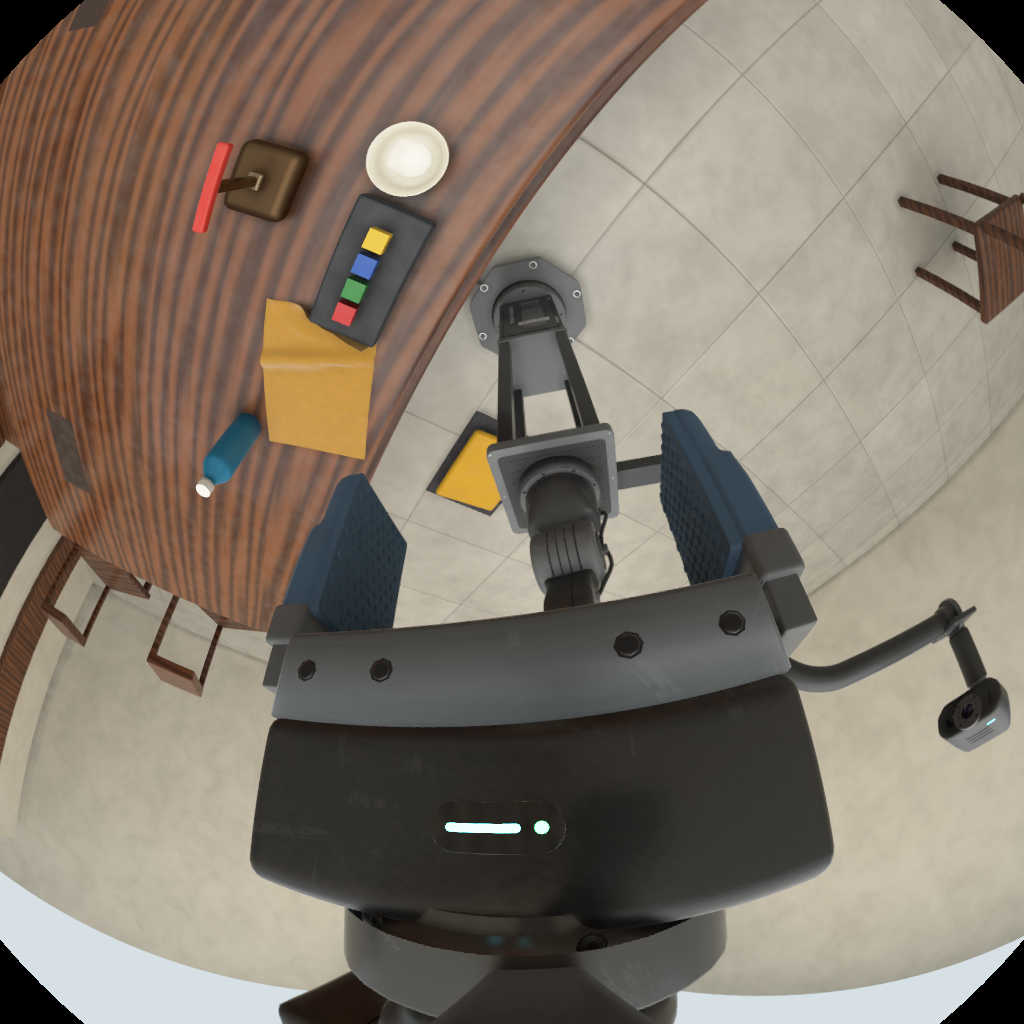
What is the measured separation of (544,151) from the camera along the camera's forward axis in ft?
1.284

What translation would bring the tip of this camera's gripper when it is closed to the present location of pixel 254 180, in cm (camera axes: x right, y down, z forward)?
(-35.0, -43.9, 19.9)

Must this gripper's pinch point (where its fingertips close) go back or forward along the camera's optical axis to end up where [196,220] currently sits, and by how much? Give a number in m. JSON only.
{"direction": "forward", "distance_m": 0.155}

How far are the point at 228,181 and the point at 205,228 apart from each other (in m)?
0.067

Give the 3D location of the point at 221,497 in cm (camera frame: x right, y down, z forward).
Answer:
(-74.0, -3.7, 83.9)

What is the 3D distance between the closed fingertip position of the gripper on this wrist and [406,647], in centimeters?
7.4

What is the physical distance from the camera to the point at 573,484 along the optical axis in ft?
1.837

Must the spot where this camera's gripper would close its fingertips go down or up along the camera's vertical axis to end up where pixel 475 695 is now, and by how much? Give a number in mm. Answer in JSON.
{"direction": "down", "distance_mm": 38}

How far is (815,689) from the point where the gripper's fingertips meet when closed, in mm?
453

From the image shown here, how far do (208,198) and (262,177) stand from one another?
111mm

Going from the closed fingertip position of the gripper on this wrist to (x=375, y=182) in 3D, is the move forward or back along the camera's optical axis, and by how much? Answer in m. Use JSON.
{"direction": "forward", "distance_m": 0.250}

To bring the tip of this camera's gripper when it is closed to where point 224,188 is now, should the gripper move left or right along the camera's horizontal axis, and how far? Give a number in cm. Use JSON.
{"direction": "left", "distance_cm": 35.2}

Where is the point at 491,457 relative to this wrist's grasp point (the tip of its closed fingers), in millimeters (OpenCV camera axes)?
(-32, -71, 455)

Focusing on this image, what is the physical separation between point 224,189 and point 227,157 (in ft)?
0.163

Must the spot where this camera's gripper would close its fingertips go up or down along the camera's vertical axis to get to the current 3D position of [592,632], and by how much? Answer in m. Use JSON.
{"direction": "down", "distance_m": 0.028}

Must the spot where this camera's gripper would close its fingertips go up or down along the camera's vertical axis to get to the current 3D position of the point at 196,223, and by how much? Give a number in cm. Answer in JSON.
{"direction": "up", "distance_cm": 34.1}

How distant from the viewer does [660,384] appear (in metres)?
1.471

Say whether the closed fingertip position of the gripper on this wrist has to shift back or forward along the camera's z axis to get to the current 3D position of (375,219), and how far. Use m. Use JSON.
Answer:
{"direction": "forward", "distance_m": 0.295}

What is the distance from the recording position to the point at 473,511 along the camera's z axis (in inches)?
77.63

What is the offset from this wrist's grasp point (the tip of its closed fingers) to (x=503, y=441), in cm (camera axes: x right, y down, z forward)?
(-1.5, -9.6, 45.8)
